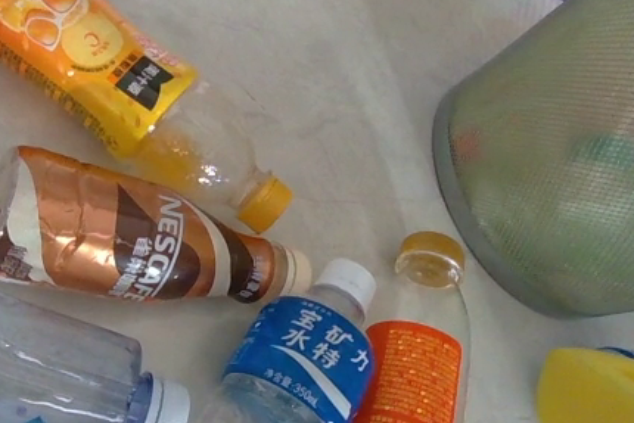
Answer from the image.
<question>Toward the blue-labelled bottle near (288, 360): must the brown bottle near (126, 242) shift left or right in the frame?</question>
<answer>Right.</answer>
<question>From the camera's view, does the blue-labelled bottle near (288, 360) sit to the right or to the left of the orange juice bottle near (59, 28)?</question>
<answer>Right.</answer>
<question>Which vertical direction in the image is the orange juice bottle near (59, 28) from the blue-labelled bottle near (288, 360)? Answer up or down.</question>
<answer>Up.</answer>
